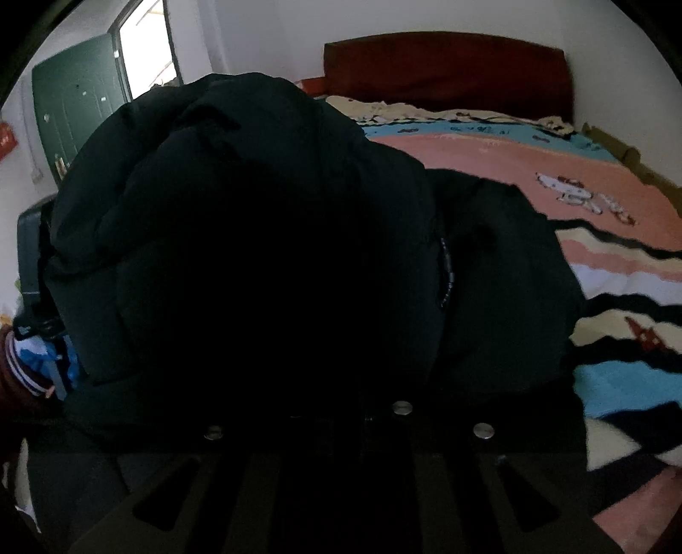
[request] Locate the striped cartoon-print bed and estimate the distance from the camera (centimeters). Don't guess: give skip if it isn't shown.
[reply] column 533, row 171, 49.8 centimeters
[request] how far away is the point at column 341, row 101 from the camera in this shot
[reply] 126.9 centimeters
[request] Depth of the point at column 428, row 91 from the viewer?
[reply] 110.5 centimeters
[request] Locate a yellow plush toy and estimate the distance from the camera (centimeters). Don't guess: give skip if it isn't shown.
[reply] skip
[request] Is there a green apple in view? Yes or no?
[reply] no
